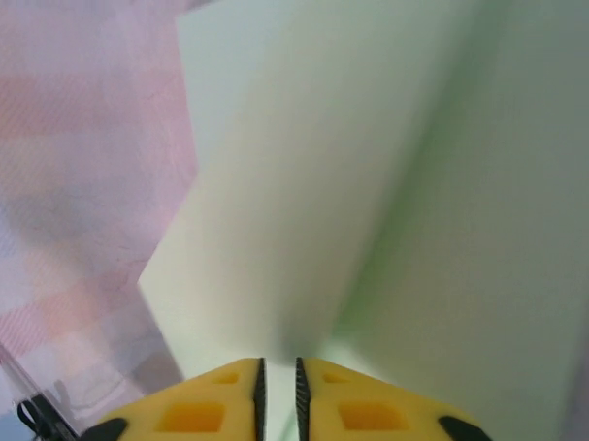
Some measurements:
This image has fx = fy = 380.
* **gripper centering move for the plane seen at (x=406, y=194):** 2.5 cm to the right / 4.6 cm up
